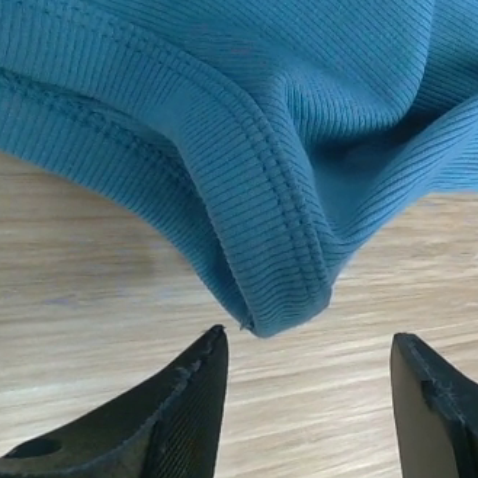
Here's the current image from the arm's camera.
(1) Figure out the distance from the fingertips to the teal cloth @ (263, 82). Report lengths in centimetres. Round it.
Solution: 7 cm.
